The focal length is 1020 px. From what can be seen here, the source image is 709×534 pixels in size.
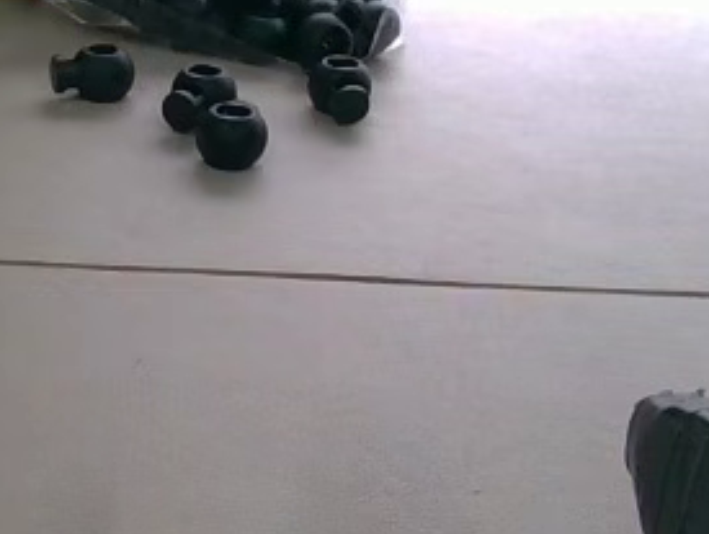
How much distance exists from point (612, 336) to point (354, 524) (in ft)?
0.273

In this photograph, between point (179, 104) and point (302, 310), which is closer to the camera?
point (302, 310)

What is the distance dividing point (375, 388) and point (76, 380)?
0.057 meters

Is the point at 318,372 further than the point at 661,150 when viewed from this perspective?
No

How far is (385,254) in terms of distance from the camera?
241 mm

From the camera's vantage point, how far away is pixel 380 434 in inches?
7.28

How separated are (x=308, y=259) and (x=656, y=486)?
0.142m

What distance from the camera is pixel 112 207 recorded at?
0.808 feet

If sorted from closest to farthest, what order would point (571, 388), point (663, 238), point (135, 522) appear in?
1. point (135, 522)
2. point (571, 388)
3. point (663, 238)

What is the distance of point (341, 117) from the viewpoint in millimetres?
304

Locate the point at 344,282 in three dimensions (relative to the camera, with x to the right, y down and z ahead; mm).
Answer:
(-3, 4, 228)

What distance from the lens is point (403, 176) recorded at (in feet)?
0.916

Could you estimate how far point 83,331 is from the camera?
0.653 ft

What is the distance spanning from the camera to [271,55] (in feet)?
1.130

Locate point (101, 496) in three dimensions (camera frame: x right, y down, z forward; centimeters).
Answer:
(-4.1, 3.7, 16.0)

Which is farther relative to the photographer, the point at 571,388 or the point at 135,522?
the point at 571,388

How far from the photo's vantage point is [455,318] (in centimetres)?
22.1

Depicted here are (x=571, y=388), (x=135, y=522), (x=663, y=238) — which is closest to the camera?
(x=135, y=522)

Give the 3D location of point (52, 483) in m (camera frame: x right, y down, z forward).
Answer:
(-0.049, 0.036, 0.160)

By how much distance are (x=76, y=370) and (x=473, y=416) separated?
0.075 meters

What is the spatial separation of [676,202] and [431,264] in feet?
0.267

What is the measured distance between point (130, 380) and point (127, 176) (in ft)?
0.293

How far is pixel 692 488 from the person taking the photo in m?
0.094
